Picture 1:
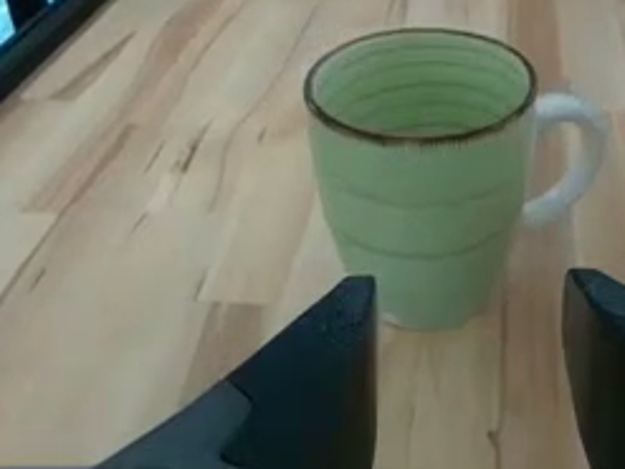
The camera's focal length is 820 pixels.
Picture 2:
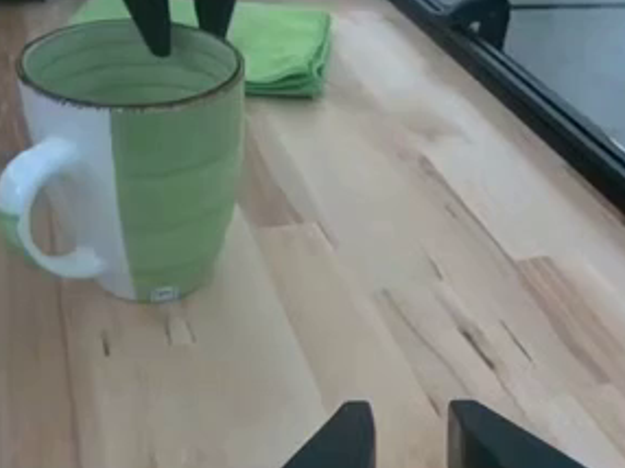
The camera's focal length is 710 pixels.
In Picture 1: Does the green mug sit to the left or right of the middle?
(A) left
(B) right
(B)
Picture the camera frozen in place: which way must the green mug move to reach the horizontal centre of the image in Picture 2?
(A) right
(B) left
(A)
